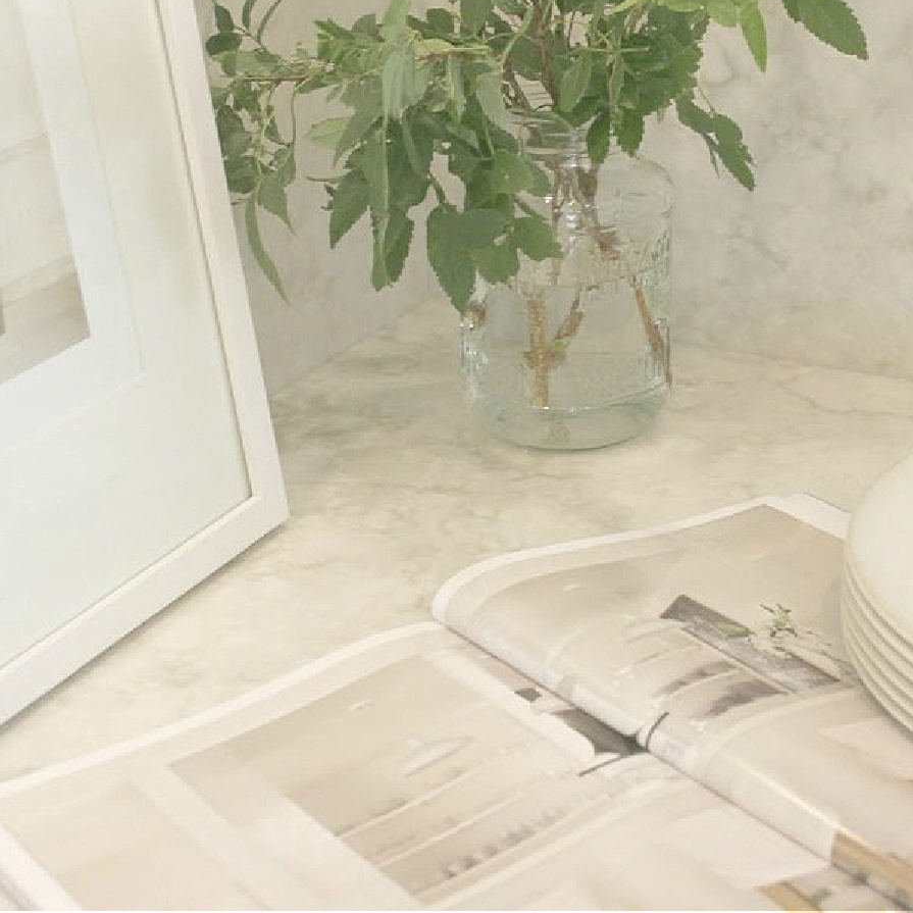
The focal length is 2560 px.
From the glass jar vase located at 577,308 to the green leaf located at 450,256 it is 0.17 m.
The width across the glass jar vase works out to 0.11 m.
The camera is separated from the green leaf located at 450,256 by 1.21 m.
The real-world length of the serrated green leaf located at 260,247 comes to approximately 0.05 m.
